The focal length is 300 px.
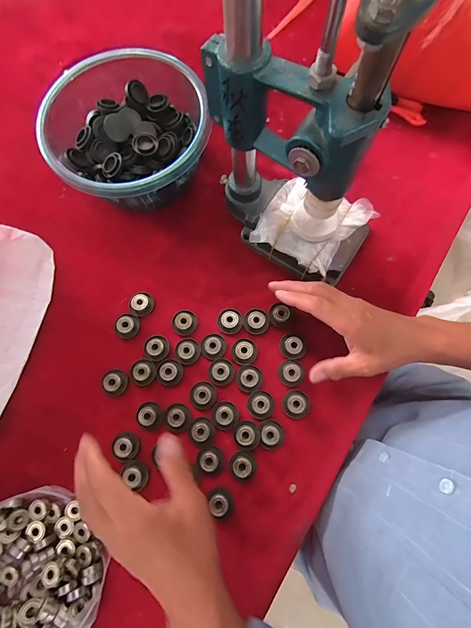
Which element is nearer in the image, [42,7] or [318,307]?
[318,307]

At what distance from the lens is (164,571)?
0.236 m

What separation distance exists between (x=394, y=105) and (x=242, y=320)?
406mm

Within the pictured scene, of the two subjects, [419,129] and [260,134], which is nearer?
[260,134]

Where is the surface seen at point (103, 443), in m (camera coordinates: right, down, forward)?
(-0.161, 0.157, 0.367)

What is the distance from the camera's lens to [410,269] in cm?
41.3

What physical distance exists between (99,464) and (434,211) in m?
0.524

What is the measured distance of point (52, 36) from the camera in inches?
20.80

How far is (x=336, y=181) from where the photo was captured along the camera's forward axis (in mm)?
288

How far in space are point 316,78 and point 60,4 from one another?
63.3 centimetres

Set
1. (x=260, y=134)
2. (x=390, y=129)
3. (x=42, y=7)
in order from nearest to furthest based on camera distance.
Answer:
1. (x=260, y=134)
2. (x=390, y=129)
3. (x=42, y=7)

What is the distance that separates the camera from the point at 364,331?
31.2cm

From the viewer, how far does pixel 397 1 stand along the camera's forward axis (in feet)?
0.473

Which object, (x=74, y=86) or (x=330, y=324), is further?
(x=74, y=86)

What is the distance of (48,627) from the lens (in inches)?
11.90

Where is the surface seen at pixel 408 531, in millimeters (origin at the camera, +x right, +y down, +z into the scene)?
(136, 172, 238)

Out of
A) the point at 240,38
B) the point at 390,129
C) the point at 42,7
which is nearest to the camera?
the point at 240,38

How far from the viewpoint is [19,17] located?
1.758ft

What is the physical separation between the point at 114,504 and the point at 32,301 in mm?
298

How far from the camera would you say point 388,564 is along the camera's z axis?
0.233m

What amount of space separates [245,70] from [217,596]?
421mm

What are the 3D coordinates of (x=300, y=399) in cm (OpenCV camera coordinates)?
(7.7, 10.2, 36.0)

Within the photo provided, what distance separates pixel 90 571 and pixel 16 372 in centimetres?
24.1
